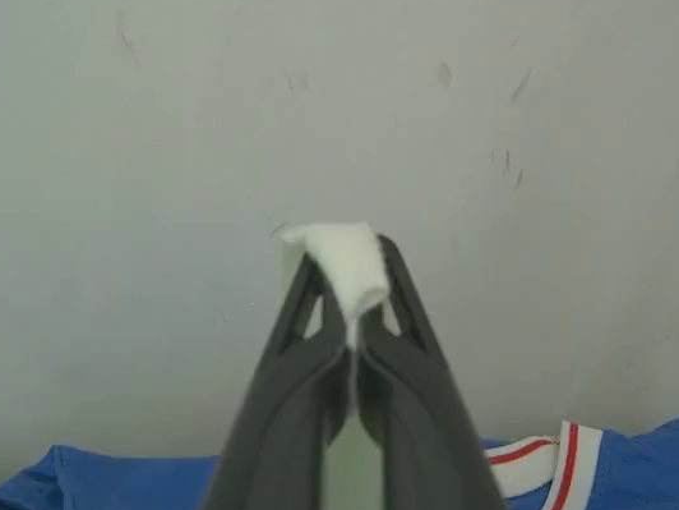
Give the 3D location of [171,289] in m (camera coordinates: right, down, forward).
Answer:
(-0.111, 0.023, 0.429)

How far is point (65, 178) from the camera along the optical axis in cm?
37.0

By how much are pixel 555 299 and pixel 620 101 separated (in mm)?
182

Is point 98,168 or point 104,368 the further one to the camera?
point 104,368

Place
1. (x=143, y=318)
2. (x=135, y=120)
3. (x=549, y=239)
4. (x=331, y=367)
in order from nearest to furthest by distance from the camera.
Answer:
(x=331, y=367)
(x=135, y=120)
(x=143, y=318)
(x=549, y=239)

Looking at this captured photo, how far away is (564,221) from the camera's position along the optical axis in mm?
504

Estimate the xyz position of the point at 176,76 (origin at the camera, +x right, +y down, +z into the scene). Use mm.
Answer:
(-93, -103, 358)

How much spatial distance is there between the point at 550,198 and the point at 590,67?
4.19 inches

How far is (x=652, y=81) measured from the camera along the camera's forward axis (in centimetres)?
45.9

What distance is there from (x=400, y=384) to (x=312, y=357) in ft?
0.039

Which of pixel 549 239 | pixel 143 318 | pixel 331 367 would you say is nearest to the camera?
pixel 331 367

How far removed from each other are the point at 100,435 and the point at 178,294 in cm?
12.9

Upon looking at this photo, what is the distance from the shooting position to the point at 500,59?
1.350 feet

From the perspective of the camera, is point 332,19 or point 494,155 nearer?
point 332,19

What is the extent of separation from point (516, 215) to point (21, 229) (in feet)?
1.131

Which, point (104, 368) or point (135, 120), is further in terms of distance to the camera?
point (104, 368)

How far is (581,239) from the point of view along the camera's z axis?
0.520 metres

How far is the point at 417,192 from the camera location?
447 millimetres

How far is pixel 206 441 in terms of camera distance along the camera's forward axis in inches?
19.90

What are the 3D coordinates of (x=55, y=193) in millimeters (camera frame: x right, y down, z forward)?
(-166, -36, 373)

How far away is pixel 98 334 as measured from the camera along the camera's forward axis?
0.431 metres

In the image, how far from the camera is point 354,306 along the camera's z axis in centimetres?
8.7

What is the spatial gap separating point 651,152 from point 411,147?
21.8 centimetres
